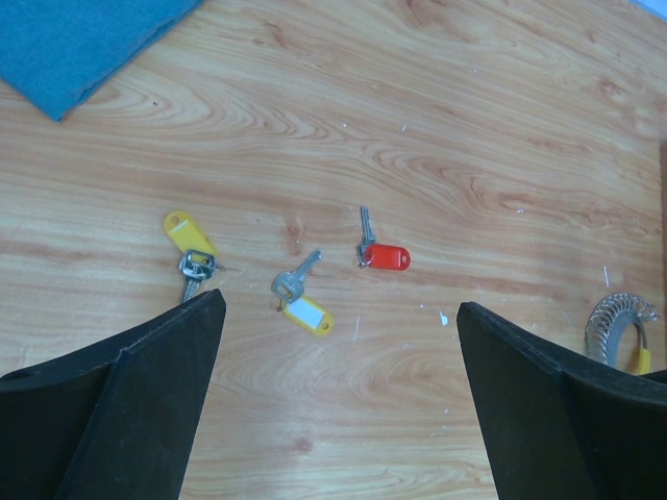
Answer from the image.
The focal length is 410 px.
If the image were rotated 180 degrees, which side of the yellow tag @ (x=183, y=231) would the yellow-tagged key @ (x=306, y=313) be on, left or right?
Left.
Which of the image's two halves, right or left, should you print if you want the yellow tag @ (x=183, y=231) in the print?
Left.
After turning this image 90 degrees to the left, is the blue cloth @ (x=60, y=46) in the top or bottom half?
Bottom.
If the picture were mirrored top-to-bottom, would the yellow tag @ (x=183, y=231) then sit nearer the top edge than the yellow-tagged key @ (x=306, y=313)?
No.
Hit the blue cloth @ (x=60, y=46) from its right side, as seen in the image: would it move toward the picture's middle?
No.
